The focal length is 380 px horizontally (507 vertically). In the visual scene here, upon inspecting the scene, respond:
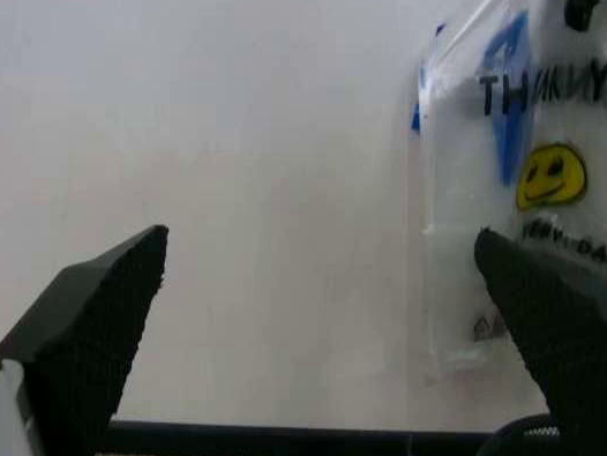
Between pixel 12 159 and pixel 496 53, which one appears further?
pixel 12 159

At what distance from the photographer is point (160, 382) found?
0.564 meters

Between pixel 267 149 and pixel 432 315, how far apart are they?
25.0 centimetres

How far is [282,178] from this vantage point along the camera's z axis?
1.563ft

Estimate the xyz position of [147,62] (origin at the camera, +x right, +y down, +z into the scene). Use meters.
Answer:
(-0.185, -0.146, 0.438)

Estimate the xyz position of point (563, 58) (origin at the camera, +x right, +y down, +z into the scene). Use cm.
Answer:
(27.7, -13.5, 41.2)

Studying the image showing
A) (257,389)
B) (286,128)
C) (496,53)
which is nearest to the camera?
(496,53)

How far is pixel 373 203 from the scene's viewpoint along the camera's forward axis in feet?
1.590

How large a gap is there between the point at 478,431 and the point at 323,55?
48.0cm

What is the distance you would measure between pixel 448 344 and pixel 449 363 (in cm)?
2.1

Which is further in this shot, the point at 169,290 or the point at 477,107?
the point at 169,290

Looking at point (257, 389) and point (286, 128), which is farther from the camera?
point (257, 389)

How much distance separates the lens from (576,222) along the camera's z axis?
44.4 centimetres

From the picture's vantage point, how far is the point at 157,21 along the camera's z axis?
0.425m

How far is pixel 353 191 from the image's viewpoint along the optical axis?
18.91 inches

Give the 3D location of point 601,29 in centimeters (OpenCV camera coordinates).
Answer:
(29.7, -14.8, 38.9)

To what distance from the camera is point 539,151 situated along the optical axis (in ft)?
1.433

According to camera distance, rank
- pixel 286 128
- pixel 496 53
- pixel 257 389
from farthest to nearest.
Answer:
pixel 257 389 → pixel 286 128 → pixel 496 53

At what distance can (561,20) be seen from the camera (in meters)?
0.396

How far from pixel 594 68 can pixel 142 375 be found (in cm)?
63.9

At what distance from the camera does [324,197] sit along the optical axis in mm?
483

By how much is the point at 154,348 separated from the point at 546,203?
54.4cm

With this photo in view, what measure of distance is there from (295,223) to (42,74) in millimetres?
338
